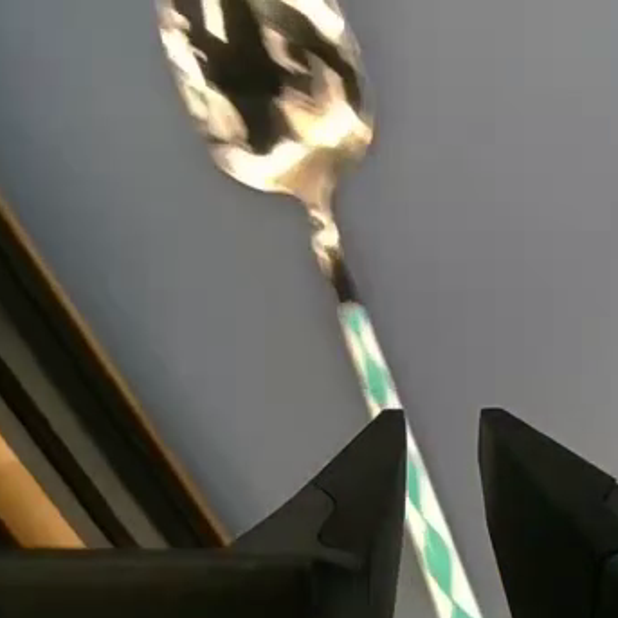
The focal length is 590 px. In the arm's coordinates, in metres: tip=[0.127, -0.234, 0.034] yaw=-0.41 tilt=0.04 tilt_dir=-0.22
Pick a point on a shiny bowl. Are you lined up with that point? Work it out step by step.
Shiny bowl: pixel (267, 90)
Where the gripper would land: (420, 360)
Offset right in the picture ≈ -0.032 m
Offset up in the picture ≈ 0.061 m
Picture right, in the arm's axes = (cos(yaw), sin(yaw)) = (cos(-0.41), sin(-0.41)) = (0.917, -0.399)
Picture up, in the arm's axes = (-sin(yaw), cos(yaw)) = (0.399, 0.917)
Move = offset right × picture right + offset up × picture up = -0.032 × (0.917, -0.399) + 0.061 × (0.399, 0.917) = (-0.005, 0.069) m
Goal = tip + move = (0.127, -0.234) + (-0.005, 0.069) = (0.122, -0.165) m
Length of the move = √((-0.005)² + 0.069²) = 0.069 m
Lined up (within 0.02 m)? 0.069 ≥ 0.02, so no
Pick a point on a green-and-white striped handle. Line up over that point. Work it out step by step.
Green-and-white striped handle: pixel (377, 382)
Where the gripper would land: (420, 360)
Offset right in the picture ≈ -0.011 m
Offset up in the picture ≈ -0.006 m
Picture right, in the arm's axes = (cos(yaw), sin(yaw)) = (cos(-0.41), sin(-0.41)) = (0.917, -0.399)
Picture up, in the arm's axes = (-sin(yaw), cos(yaw)) = (0.399, 0.917)
Move = offset right × picture right + offset up × picture up = -0.011 × (0.917, -0.399) + (-0.006) × (0.399, 0.917) = (-0.012, -0.001) m
Goal = tip + move = (0.127, -0.234) + (-0.012, -0.001) = (0.115, -0.235) m
Length of the move = √((-0.012)² + (-0.001)²) = 0.012 m
Lined up before moving (within 0.02 m)? 0.012 < 0.02, so yes
